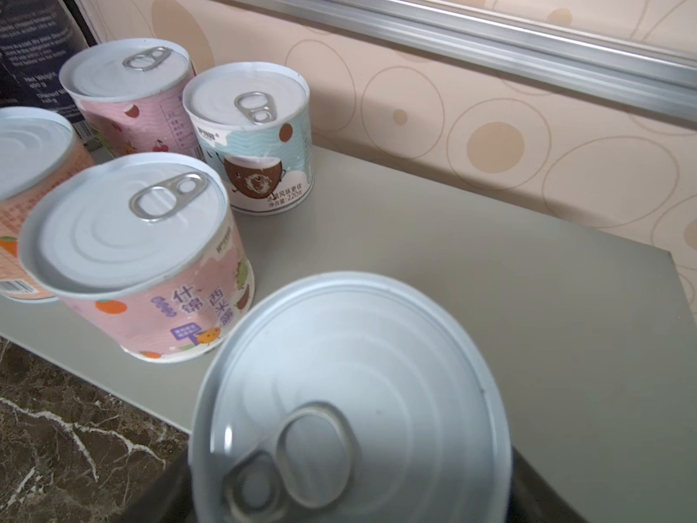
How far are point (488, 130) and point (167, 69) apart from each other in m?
0.295

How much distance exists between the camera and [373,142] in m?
0.387

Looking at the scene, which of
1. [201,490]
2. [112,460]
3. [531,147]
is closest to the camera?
[201,490]

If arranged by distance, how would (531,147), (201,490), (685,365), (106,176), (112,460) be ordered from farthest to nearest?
(112,460), (531,147), (685,365), (106,176), (201,490)

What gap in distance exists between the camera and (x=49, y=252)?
0.350ft

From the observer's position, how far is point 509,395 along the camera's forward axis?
0.148 meters

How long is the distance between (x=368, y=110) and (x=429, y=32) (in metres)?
0.117

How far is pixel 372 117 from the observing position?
14.24 inches

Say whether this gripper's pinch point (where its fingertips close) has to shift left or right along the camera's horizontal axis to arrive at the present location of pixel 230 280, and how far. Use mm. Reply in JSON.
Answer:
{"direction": "left", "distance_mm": 54}

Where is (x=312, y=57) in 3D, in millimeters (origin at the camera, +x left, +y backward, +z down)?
(43, -345, -227)

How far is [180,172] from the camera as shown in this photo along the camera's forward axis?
136 millimetres

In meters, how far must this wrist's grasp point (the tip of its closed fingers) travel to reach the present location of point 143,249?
0.095

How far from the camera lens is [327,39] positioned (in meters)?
0.323

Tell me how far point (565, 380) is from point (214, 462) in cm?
16.9

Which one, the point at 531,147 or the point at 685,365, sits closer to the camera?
the point at 685,365

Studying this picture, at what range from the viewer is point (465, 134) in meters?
0.326

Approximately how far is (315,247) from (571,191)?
29.7 centimetres

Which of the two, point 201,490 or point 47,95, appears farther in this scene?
point 47,95

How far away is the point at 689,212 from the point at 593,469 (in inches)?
11.51

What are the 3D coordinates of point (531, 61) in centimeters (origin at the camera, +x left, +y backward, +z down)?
(-14.6, -23.1, -14.9)

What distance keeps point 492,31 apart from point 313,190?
0.608 feet

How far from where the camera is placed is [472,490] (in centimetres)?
6.3

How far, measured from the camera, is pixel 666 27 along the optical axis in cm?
20.7

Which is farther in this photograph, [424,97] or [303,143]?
[424,97]

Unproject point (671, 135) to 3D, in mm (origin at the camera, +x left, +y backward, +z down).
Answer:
(-274, -247, -101)

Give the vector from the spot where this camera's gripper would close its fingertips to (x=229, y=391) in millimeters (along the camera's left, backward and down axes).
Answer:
(28, 23, -20)

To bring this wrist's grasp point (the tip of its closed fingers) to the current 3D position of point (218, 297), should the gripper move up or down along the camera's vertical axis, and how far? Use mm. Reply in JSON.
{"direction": "up", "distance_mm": 34}
